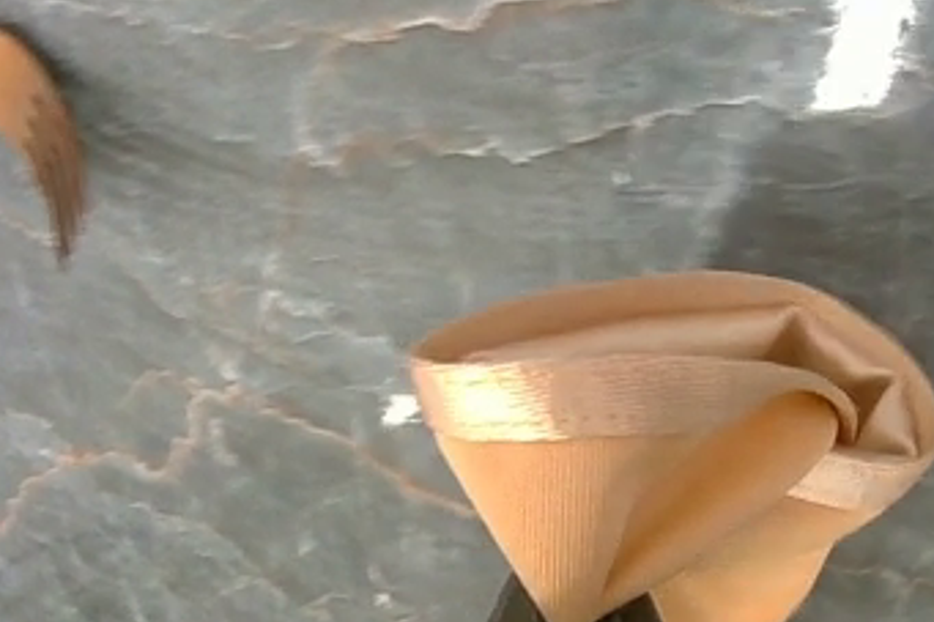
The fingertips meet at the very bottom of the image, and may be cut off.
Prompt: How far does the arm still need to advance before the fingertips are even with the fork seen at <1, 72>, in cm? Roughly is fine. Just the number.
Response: 13

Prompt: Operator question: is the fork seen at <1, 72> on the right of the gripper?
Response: Nope.

